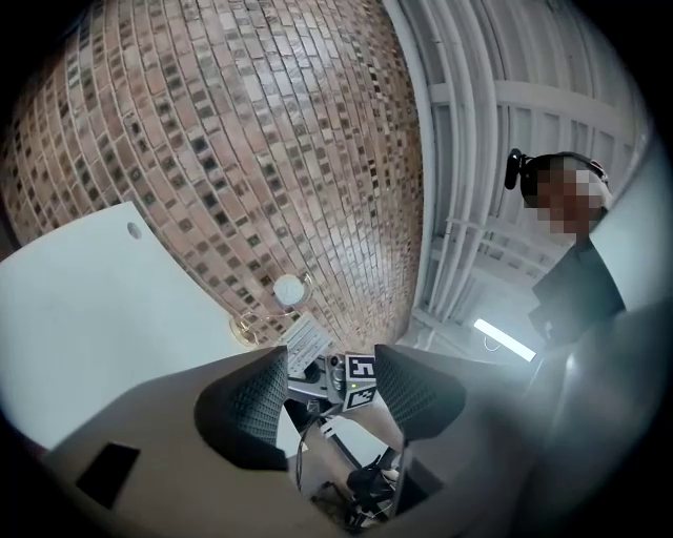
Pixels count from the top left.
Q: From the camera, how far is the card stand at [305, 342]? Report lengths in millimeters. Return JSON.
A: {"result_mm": 250}
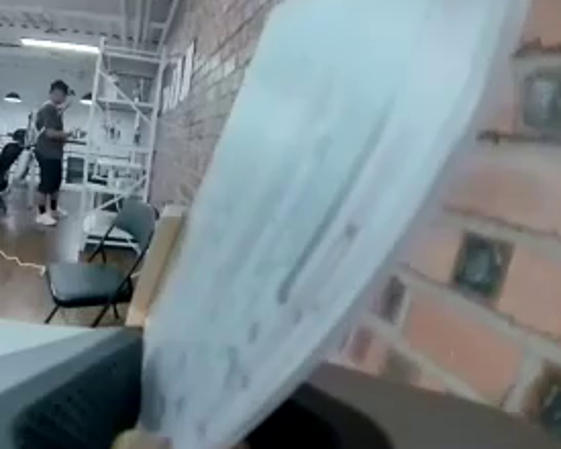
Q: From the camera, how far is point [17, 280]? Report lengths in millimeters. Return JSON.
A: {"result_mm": 1645}
